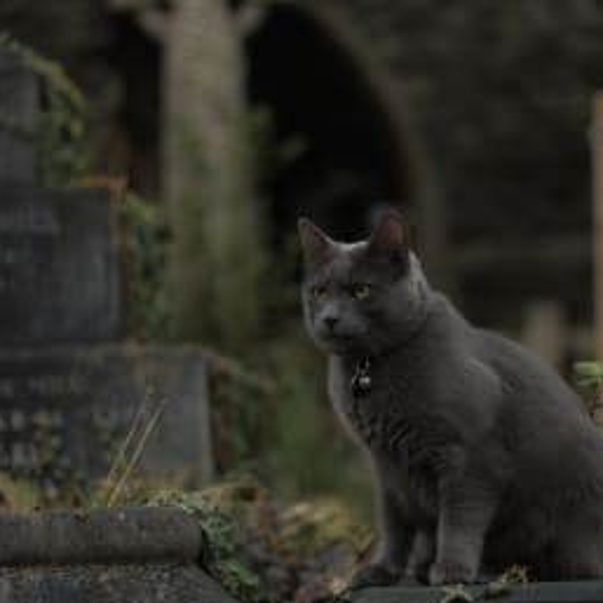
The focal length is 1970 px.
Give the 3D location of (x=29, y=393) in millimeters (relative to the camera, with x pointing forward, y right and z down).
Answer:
(6734, -931, 313)

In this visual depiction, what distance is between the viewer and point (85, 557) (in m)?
4.89

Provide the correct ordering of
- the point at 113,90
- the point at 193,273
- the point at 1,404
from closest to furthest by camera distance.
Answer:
1. the point at 1,404
2. the point at 193,273
3. the point at 113,90

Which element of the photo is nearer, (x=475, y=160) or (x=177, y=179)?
(x=177, y=179)

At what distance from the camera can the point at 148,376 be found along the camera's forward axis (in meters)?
6.71

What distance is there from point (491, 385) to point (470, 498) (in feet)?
0.99

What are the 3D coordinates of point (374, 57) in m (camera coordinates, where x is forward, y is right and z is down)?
(14.42, 0.53, -1.78)

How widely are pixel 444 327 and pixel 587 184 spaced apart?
959 cm

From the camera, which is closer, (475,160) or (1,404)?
(1,404)

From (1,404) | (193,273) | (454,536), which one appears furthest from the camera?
(193,273)

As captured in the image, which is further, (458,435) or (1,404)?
(1,404)

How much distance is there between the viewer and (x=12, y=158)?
7.05m

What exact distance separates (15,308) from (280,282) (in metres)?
2.93

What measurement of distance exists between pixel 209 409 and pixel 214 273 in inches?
92.9

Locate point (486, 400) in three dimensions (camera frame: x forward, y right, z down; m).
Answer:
(4.93, 0.47, 0.25)

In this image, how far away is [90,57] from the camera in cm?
1365

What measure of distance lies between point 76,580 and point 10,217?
2.34 metres

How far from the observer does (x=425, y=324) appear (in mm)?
4963

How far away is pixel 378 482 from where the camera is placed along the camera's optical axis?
515 centimetres

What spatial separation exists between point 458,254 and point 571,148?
3.69ft

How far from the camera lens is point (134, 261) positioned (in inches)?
279

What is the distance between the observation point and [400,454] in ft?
16.3

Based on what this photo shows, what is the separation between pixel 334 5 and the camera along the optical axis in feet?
47.1
